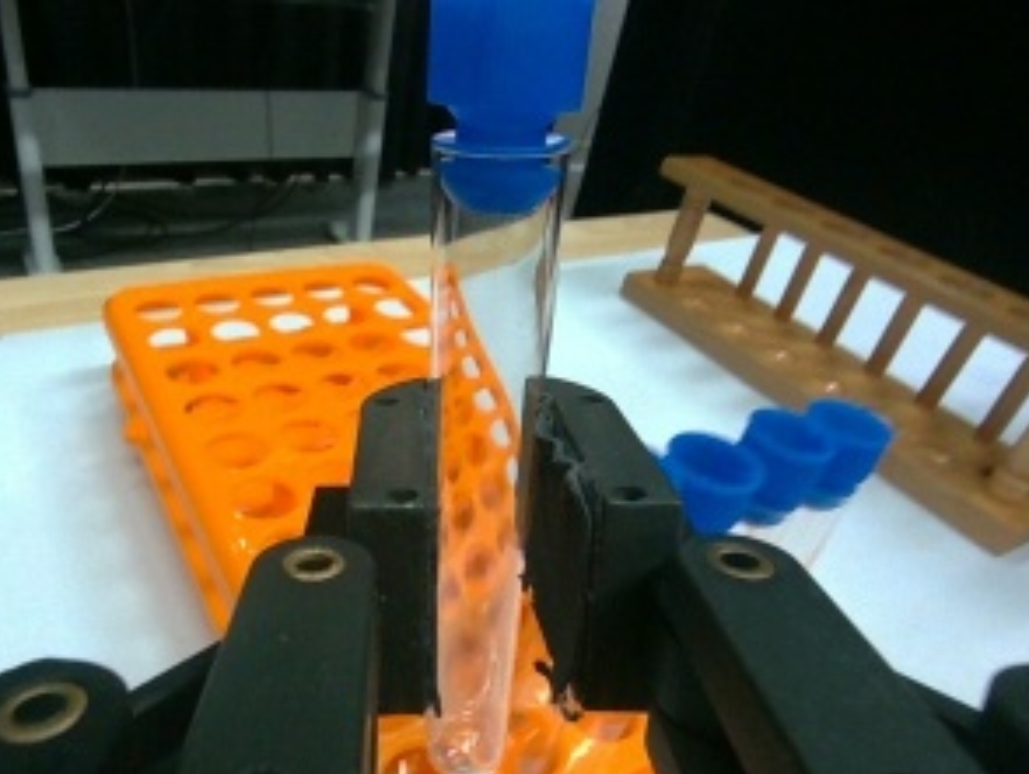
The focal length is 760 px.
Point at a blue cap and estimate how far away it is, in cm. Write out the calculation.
Location: (859, 432)
Endpoints: (847, 403), (851, 490)
Size in pixels = √((851 - 847)² + (490 - 403)²) = 87 px
Physical size ≈ 1.8 cm
Distance from the camera = focal length × physical size / size in pixels = 760 × 1.8 / 87 = 15.7 cm
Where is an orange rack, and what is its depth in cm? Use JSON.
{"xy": [257, 355], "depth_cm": 27.0}
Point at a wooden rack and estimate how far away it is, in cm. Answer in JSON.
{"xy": [985, 481], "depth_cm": 32.9}
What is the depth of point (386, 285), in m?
0.332
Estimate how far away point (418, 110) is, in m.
2.360
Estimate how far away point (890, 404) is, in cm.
37.4
